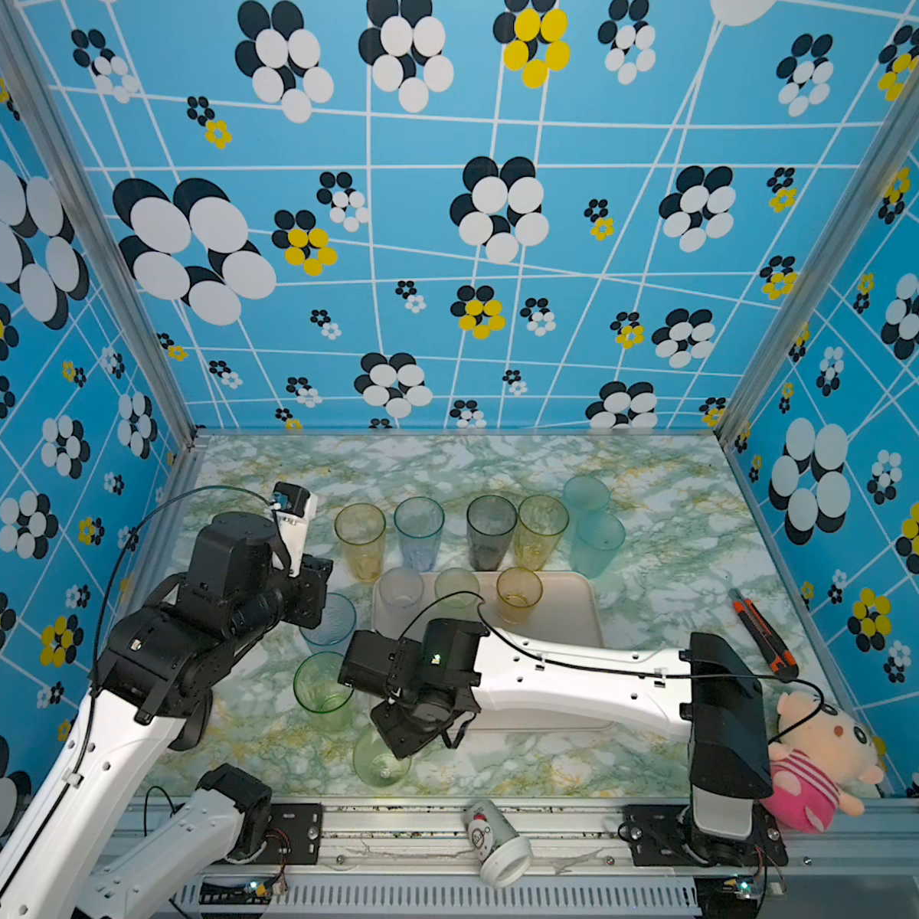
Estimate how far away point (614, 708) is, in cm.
46.6
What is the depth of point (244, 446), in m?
1.211
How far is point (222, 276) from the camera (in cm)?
99.1
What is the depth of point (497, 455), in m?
1.193
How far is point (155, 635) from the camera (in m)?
0.439
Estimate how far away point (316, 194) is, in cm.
89.1
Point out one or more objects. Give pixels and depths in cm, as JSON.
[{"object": "tall grey glass", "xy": [491, 521], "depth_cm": 97.8}, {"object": "tall blue glass", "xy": [419, 520], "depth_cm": 98.4}]
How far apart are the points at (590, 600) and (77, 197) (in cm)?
103.5
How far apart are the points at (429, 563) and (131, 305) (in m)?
0.697
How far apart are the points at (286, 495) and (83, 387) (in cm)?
55.4
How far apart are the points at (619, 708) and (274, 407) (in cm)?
97.5
